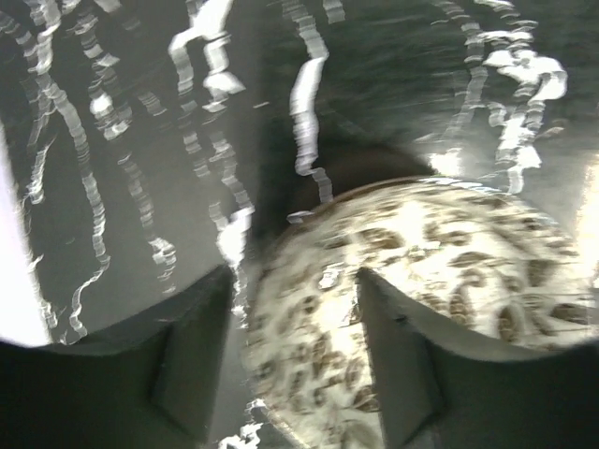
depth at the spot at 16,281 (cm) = 19
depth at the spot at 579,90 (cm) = 15
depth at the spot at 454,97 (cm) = 15
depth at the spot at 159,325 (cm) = 8
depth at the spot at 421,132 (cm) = 16
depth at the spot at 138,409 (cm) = 6
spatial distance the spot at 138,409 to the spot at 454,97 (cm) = 15
